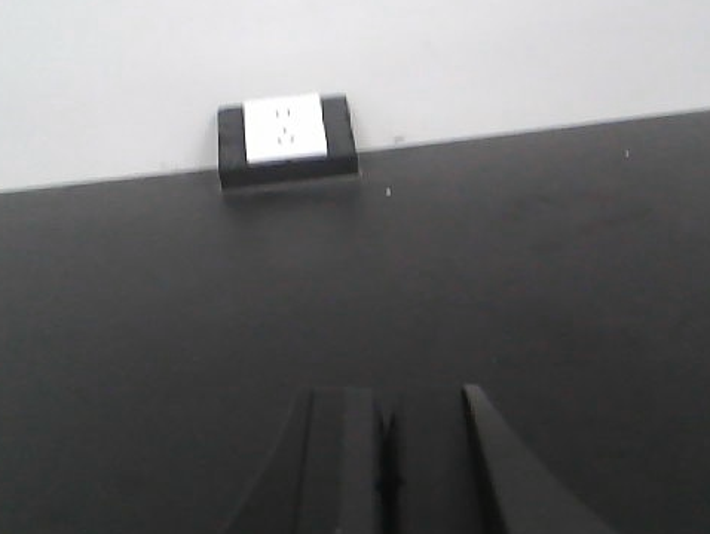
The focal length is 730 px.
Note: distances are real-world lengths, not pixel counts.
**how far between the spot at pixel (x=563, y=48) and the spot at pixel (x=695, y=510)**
65.0 cm or so.

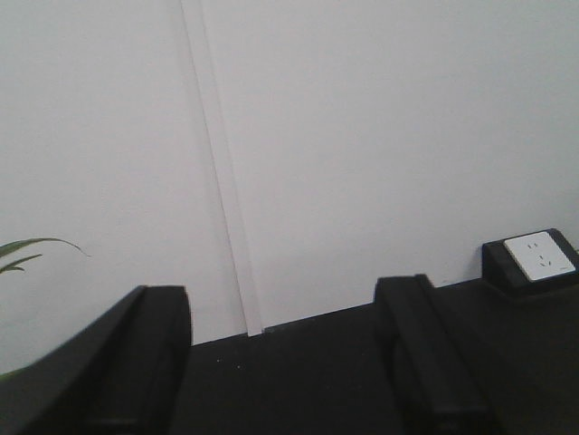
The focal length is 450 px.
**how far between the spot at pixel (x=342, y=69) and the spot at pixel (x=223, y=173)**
24.5 cm or so.

